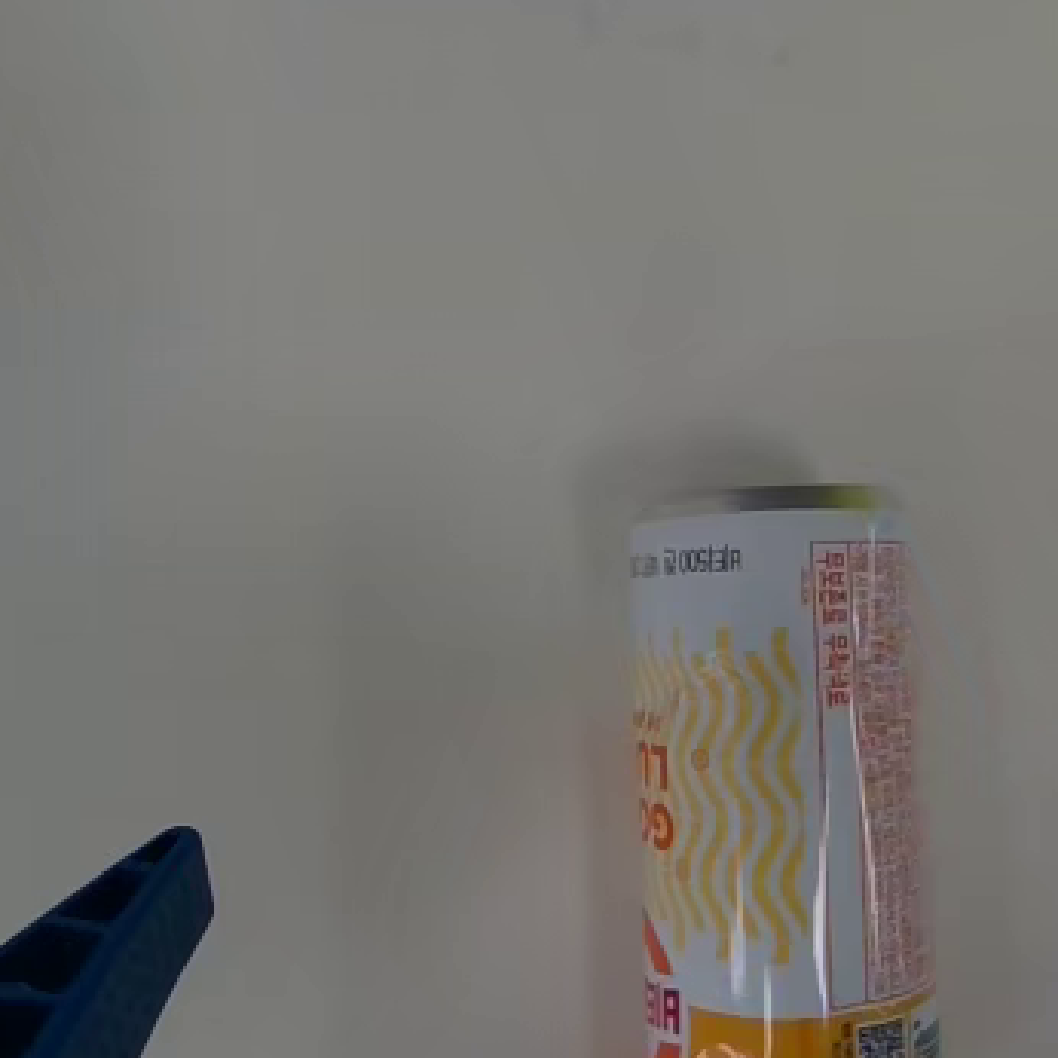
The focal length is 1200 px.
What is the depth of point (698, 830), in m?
0.203
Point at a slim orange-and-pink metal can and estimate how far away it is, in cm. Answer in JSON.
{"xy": [781, 903], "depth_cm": 19.7}
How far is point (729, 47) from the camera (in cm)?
26.4
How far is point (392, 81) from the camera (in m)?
0.246
